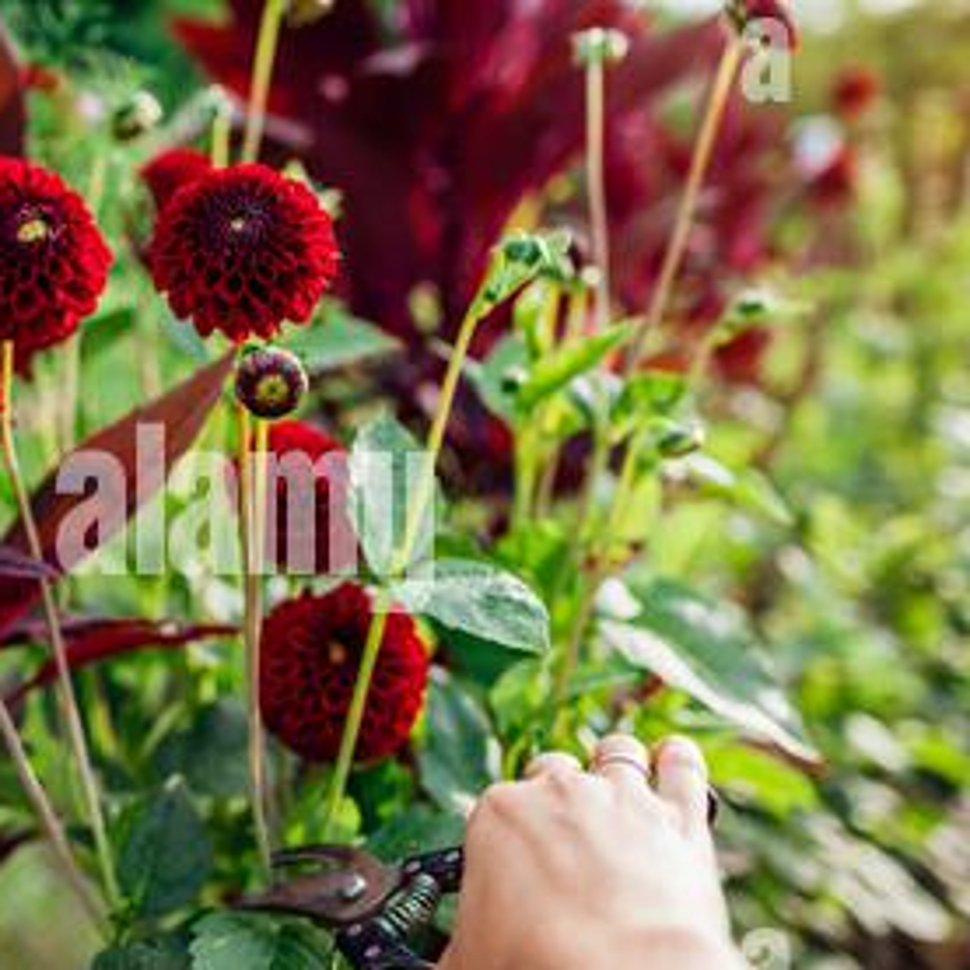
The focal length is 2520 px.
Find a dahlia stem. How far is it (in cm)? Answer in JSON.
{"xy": [57, 649], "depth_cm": 85.0}
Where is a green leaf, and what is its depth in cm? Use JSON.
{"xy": [709, 663], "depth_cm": 96.0}
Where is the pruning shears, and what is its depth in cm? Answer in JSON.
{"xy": [365, 905], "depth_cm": 80.3}
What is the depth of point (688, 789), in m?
0.742
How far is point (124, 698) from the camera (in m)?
1.099
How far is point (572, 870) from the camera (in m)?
0.705
